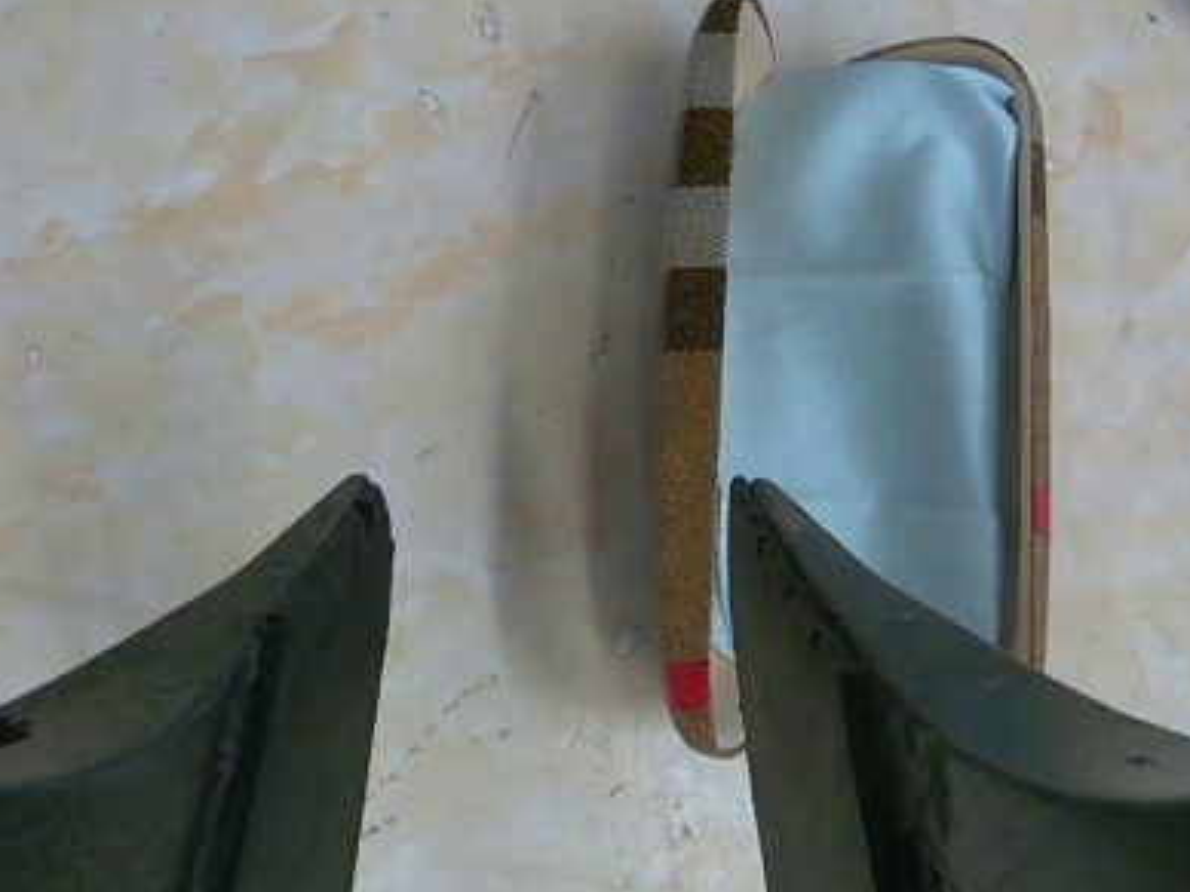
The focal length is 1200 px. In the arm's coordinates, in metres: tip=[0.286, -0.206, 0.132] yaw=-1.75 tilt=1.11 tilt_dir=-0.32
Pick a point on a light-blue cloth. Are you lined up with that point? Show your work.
Light-blue cloth: at (875, 170)
Spot straight below the gripper: (410, 560)
Offset right in the picture: about 0.096 m
Offset up in the picture: about 0.086 m
Picture right, in the arm's axes = (cos(yaw), sin(yaw)) = (cos(-1.75), sin(-1.75)) = (-0.178, -0.984)
Picture up, in the arm's axes = (-sin(yaw), cos(yaw)) = (0.984, -0.178)
Move = offset right * picture right + offset up * picture up = 0.096 * (-0.178, -0.984) + 0.086 * (0.984, -0.178) = (0.068, -0.110) m
Goal = tip + move = (0.286, -0.206) + (0.068, -0.110) = (0.354, -0.316) m
Distance to move = sqrt(0.068^2 + (-0.110)^2) = 0.129 m
Lined up (within 0.02 m)? 0.129 >= 0.02, so no
